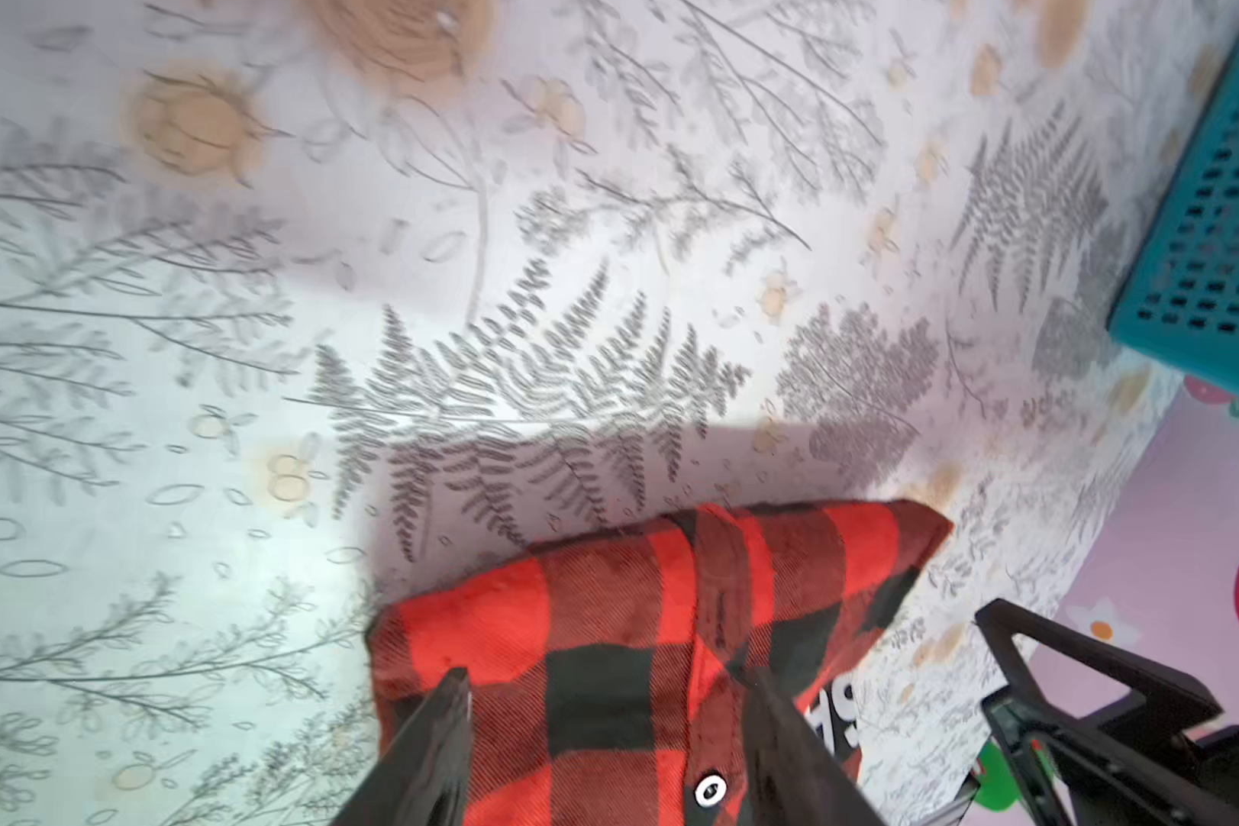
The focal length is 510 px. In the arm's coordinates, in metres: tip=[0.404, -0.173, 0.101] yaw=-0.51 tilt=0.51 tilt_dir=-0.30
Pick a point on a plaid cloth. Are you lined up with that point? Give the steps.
Plaid cloth: at (609, 635)
Spot straight below the gripper: (473, 471)
Error right in the image ≈ 0.031 m
Error up in the image ≈ -0.048 m
Image right, in the arm's axes = (cos(yaw), sin(yaw)) = (cos(-0.51), sin(-0.51)) = (0.873, -0.488)
Image up, in the arm's axes = (-sin(yaw), cos(yaw)) = (0.488, 0.873)
Move = error right × image right + error up × image up = 0.031 × (0.873, -0.488) + (-0.048) × (0.488, 0.873) = (0.004, -0.057) m
Target = tip + move = (0.404, -0.173) + (0.004, -0.057) = (0.408, -0.230) m
Distance to move = √(0.004² + (-0.057)²) = 0.057 m
Lined up (within 0.02 m)? 0.057 ≥ 0.02, so no
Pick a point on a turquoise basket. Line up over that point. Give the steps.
Turquoise basket: at (1205, 295)
Spot straight below the gripper: (473, 471)
Error right in the image ≈ 0.434 m
Error up in the image ≈ 0.026 m
Image right, in the arm's axes = (cos(yaw), sin(yaw)) = (cos(-0.51), sin(-0.51)) = (0.873, -0.488)
Image up, in the arm's axes = (-sin(yaw), cos(yaw)) = (0.488, 0.873)
Move = error right × image right + error up × image up = 0.434 × (0.873, -0.488) + 0.026 × (0.488, 0.873) = (0.392, -0.189) m
Target = tip + move = (0.404, -0.173) + (0.392, -0.189) = (0.796, -0.362) m
Distance to move = √(0.392² + (-0.189)²) = 0.435 m
Lined up before the move (within 0.02 m)? 0.435 ≥ 0.02, so no
